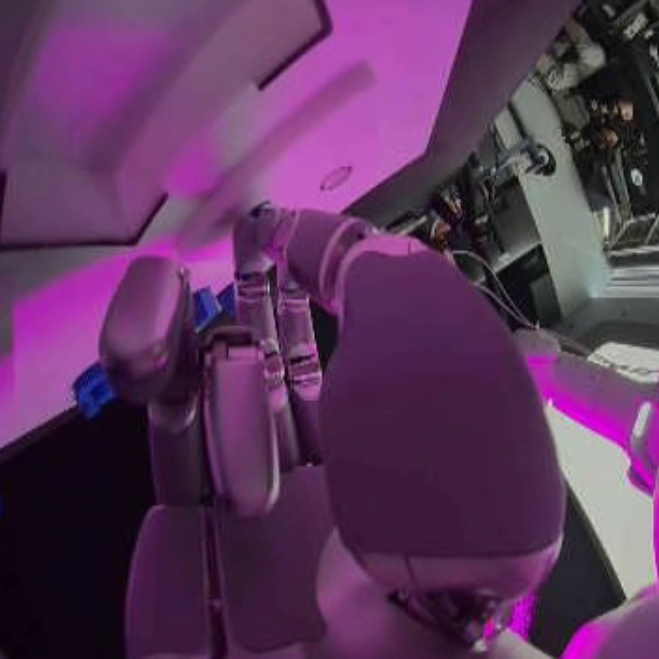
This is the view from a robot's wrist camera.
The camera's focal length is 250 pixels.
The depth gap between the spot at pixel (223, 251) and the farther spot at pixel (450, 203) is thirty-nine centimetres.
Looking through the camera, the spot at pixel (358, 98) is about nine centimetres away.
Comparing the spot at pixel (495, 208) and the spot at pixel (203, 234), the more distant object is the spot at pixel (495, 208).
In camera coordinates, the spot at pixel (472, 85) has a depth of thirteen centimetres.
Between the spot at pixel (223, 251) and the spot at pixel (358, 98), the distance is ten centimetres.
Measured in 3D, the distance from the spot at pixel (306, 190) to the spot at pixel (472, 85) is fourteen centimetres.
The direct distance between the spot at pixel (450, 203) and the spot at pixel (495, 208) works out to eighty-eight centimetres.
